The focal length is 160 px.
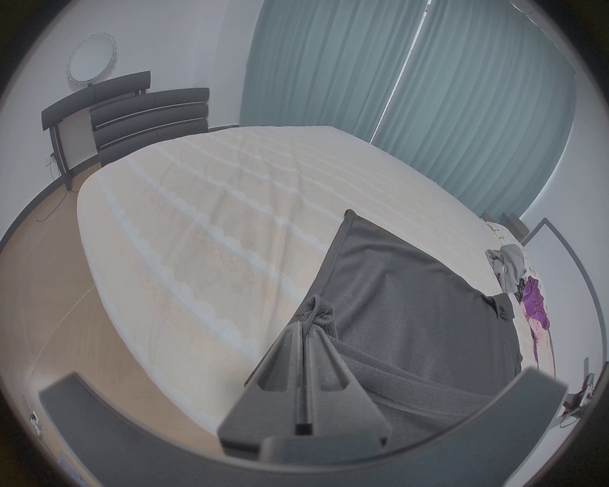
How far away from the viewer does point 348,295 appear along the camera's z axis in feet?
0.583

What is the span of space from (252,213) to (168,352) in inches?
7.62

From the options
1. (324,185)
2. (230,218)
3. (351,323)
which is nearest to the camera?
(351,323)

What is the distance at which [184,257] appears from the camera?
0.156 meters

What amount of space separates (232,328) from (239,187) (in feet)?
0.724

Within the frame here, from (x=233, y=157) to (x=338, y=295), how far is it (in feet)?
1.183

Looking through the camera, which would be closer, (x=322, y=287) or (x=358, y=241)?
(x=322, y=287)

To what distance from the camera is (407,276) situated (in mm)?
223

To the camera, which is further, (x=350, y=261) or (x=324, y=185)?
(x=324, y=185)

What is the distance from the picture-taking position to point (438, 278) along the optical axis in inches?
9.39

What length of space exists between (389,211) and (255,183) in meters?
0.301

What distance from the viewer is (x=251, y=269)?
0.173 m

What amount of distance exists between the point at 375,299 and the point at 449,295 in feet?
0.562

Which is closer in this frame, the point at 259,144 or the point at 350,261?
the point at 350,261

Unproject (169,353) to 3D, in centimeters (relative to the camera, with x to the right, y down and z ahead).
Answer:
(-11.4, 9.3, 9.9)

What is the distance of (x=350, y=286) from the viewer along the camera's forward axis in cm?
18.7

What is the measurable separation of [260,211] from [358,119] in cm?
152.4

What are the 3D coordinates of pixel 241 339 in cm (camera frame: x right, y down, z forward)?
(-5.5, 8.4, 12.6)

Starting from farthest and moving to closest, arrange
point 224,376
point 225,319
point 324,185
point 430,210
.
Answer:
point 430,210, point 324,185, point 225,319, point 224,376

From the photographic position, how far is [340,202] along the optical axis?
0.316 meters

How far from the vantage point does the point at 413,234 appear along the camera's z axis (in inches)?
12.63

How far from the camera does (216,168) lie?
0.944ft

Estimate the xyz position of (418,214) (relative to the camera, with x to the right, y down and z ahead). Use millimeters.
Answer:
(326, -83, 407)
